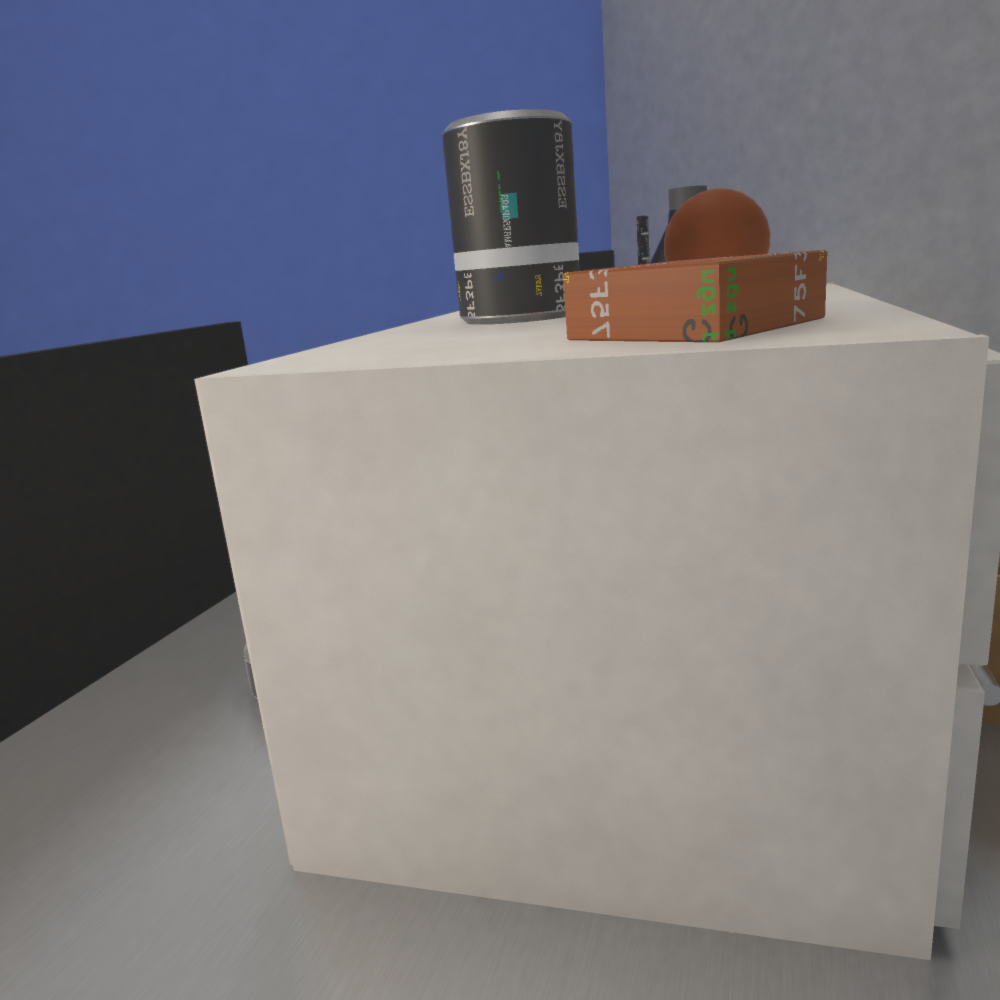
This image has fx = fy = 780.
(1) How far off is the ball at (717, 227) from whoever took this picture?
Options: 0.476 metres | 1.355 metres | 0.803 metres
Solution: 0.476 metres
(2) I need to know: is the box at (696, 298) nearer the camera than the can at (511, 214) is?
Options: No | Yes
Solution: Yes
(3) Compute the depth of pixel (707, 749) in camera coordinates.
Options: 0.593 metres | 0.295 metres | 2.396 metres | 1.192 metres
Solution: 0.295 metres
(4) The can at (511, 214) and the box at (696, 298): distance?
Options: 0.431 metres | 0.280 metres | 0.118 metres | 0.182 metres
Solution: 0.182 metres
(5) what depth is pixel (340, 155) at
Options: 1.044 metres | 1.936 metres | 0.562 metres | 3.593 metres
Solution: 3.593 metres
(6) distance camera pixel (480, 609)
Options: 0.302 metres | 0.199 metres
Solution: 0.302 metres
